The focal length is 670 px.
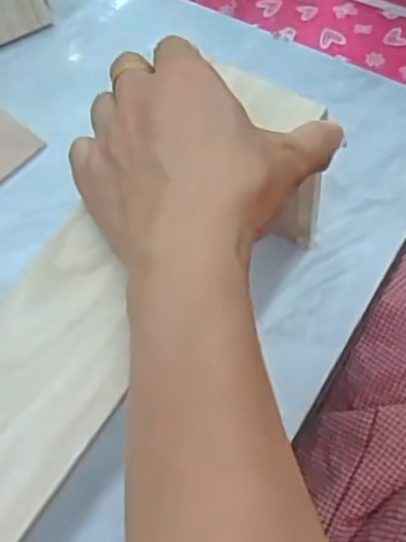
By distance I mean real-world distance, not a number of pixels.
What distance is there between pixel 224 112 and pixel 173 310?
0.317ft

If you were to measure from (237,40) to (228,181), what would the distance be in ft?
1.109

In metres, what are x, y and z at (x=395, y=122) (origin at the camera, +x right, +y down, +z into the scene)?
(0.143, -0.110, 0.486)

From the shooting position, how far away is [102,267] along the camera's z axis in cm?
30.2

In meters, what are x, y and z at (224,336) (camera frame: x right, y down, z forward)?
(0.008, 0.021, 0.219)

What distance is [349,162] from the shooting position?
0.473 metres

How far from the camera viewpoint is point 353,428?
1.606 feet

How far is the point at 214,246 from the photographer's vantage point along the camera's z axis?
0.237 m

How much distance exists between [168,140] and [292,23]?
1.139 ft

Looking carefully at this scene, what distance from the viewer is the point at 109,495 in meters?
0.365

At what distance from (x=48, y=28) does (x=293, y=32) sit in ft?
0.665

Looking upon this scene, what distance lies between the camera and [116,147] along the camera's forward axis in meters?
0.290

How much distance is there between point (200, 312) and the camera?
0.731 feet

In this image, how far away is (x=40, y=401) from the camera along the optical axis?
27.6 centimetres

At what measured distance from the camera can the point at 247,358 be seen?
0.218m

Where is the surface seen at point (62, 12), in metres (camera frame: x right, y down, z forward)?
(-0.116, -0.216, 0.573)
